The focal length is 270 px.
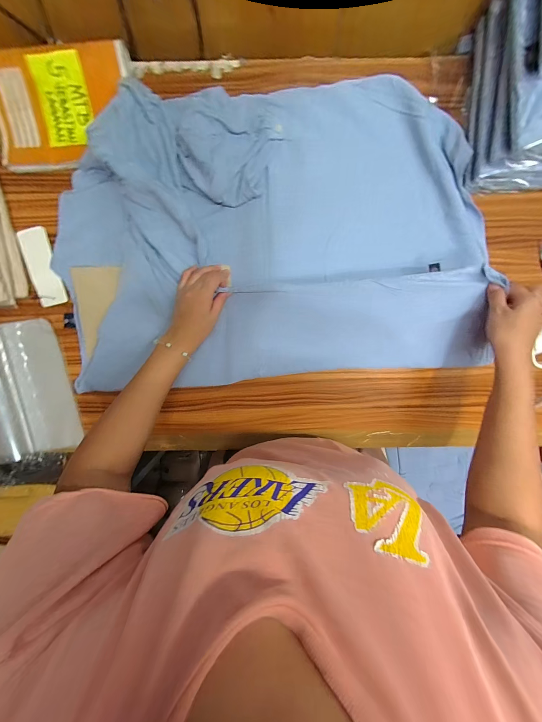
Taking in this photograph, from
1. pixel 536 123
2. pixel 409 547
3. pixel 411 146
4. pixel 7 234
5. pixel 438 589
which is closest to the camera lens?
pixel 438 589

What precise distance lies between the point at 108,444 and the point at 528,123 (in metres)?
0.623

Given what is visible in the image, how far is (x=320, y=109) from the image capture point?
41.1cm

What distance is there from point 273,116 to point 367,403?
18.50 inches

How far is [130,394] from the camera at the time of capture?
0.363 meters

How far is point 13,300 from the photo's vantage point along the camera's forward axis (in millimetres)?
459

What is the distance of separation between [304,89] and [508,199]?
37.8cm

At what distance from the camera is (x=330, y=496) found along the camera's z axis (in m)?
0.221

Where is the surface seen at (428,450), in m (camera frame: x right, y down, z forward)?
(0.548, 0.317, 0.875)

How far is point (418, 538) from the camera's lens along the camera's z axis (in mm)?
190

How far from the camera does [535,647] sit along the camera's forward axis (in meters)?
0.140

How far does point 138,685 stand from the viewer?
12.5 centimetres

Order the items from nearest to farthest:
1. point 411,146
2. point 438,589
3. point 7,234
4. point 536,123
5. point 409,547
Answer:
point 438,589
point 409,547
point 536,123
point 411,146
point 7,234

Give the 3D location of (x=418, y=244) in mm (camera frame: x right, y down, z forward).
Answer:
(243, -186, 433)

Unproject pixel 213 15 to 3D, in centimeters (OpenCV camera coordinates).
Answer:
(-7.7, -47.7, 40.5)

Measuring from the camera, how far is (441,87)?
1.317 ft

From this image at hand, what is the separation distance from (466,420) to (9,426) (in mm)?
815

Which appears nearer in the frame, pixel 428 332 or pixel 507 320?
pixel 507 320

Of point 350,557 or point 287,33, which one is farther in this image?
point 287,33

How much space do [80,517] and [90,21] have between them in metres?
0.644

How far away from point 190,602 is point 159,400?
0.273m

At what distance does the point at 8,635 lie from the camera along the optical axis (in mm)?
157

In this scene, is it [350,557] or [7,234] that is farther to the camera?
[7,234]
